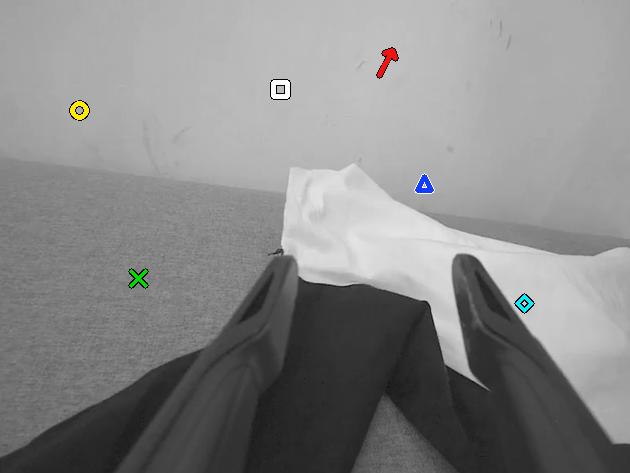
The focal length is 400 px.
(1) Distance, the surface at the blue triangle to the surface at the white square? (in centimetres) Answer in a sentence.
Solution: As the crow flies, the surface at the blue triangle to the surface at the white square is 24.0 cm.
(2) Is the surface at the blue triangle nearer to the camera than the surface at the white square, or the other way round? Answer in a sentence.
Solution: For the surface at the white square versus the surface at the blue triangle, closer to the camera is the surface at the white square.
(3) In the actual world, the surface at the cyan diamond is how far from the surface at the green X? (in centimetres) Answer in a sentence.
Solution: The surface at the cyan diamond and the surface at the green X are 24.9 cm apart.
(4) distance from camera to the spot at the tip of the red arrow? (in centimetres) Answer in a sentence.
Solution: Seen from the camera, the spot at the tip of the red arrow lies at a depth of 45.9 cm.
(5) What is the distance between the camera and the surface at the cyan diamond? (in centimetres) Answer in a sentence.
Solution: In camera coordinates, the surface at the cyan diamond has a depth of 25.7 cm.
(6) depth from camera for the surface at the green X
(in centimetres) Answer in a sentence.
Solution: Judging by eye, the surface at the green X is 26.4 cm from the camera.
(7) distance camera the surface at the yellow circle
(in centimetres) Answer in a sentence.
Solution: From the lens, the surface at the yellow circle is about 48.8 cm away.
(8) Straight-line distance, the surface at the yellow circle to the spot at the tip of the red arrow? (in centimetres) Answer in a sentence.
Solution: Taking depth into account, the surface at the yellow circle and the spot at the tip of the red arrow are 36.4 cm apart.
